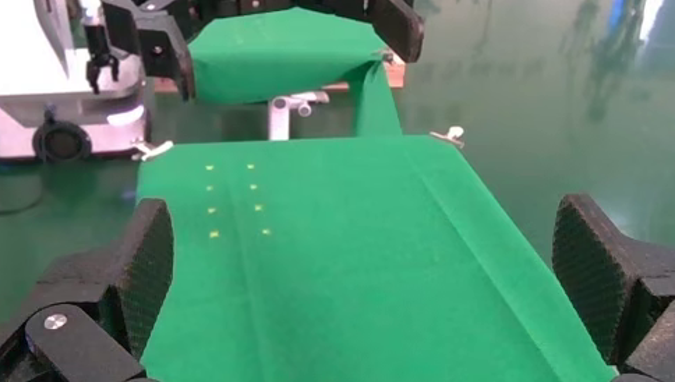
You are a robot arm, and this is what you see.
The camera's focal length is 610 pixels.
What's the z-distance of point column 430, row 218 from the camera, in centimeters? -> about 96.7 centimeters
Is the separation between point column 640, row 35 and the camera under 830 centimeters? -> yes
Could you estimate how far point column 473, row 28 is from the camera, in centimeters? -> about 345.5 centimeters
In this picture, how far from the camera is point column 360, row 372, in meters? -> about 0.709 meters
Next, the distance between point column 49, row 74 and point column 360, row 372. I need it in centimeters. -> about 179.2 centimeters
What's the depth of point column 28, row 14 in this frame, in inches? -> about 76.6 inches
